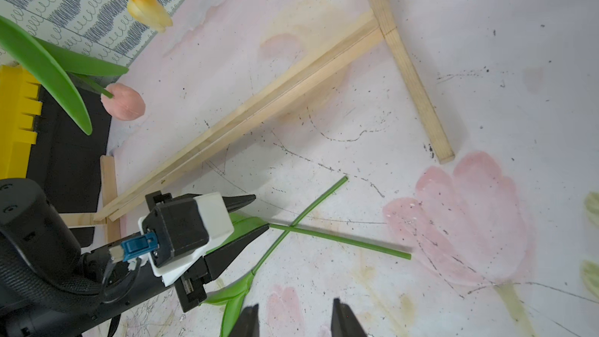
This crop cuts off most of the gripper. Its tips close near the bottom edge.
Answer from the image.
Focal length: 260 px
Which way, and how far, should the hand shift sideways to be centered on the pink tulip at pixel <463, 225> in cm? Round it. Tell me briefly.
Just about 14 cm to the right.

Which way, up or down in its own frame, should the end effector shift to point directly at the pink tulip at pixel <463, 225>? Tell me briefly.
It's down in the gripper's frame.

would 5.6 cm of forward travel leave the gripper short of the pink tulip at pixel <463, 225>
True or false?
true

